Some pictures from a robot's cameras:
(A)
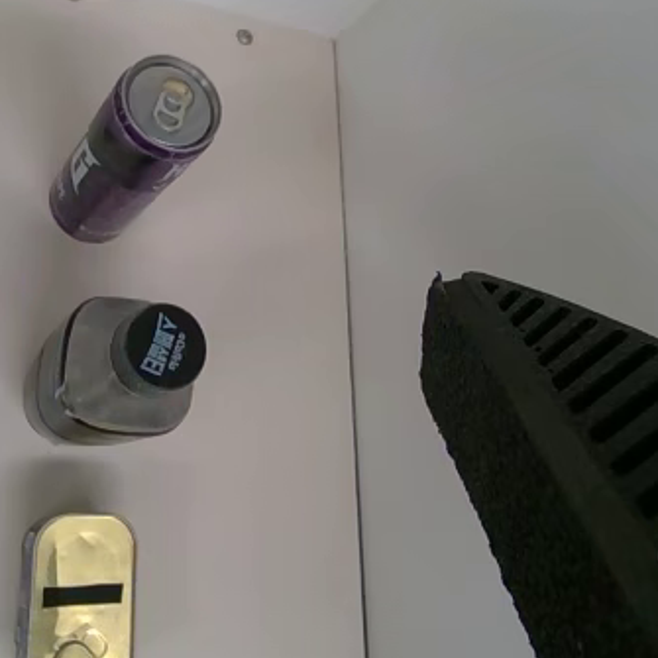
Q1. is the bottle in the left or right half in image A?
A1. left

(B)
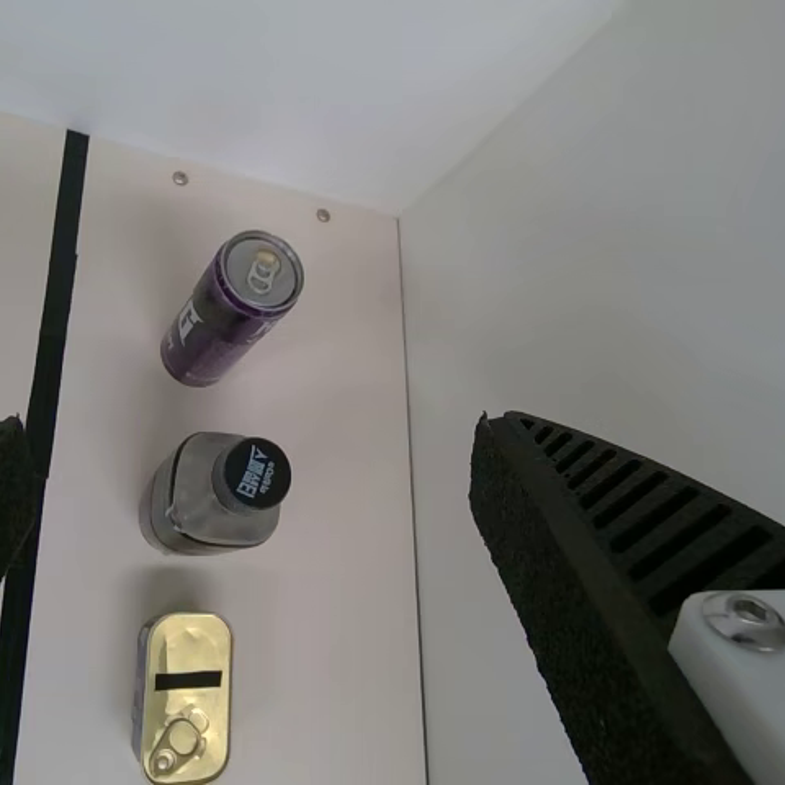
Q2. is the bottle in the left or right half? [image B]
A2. left

